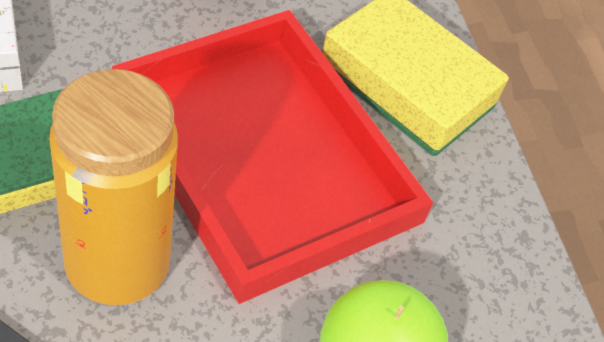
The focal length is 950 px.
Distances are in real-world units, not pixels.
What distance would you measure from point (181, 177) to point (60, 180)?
5.04 inches

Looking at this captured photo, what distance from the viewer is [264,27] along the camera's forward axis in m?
0.682

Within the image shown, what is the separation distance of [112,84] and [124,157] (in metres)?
0.045

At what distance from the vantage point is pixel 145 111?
1.526 ft

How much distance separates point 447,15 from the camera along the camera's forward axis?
0.750m

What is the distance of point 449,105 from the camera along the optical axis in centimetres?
64.8

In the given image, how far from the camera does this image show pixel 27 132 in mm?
595

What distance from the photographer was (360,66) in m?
0.666

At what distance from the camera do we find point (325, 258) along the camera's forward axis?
0.589 meters

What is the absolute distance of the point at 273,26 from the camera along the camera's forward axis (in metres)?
0.687

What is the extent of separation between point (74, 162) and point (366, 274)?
8.66 inches

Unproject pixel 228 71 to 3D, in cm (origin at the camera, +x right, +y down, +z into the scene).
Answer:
(-5.2, -7.1, 67.9)

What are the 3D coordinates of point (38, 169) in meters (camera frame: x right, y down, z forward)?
(-0.161, -0.001, 0.580)
